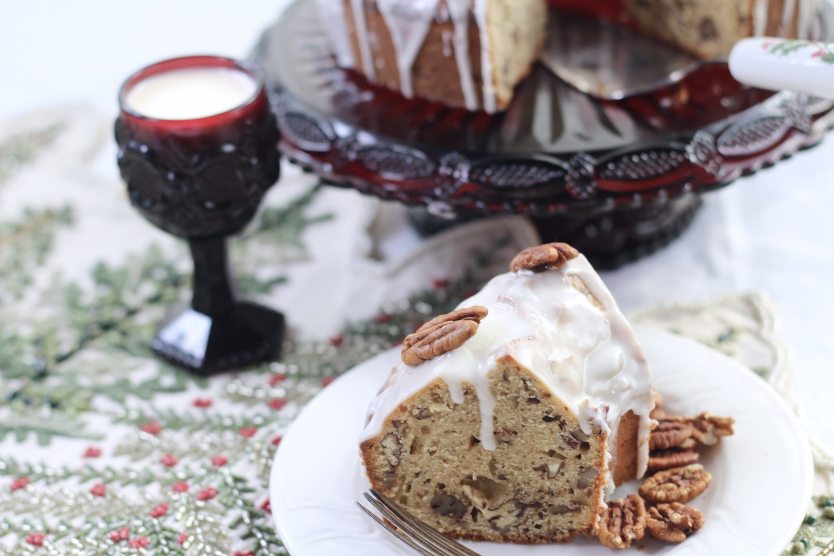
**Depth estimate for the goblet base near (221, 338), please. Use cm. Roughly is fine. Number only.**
55

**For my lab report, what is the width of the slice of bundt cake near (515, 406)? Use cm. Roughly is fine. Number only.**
8

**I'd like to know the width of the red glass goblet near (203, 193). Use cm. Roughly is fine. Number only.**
6

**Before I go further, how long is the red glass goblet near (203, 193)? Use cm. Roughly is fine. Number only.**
12

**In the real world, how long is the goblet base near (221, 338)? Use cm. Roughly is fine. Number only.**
5

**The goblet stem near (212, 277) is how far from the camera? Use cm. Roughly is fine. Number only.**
56

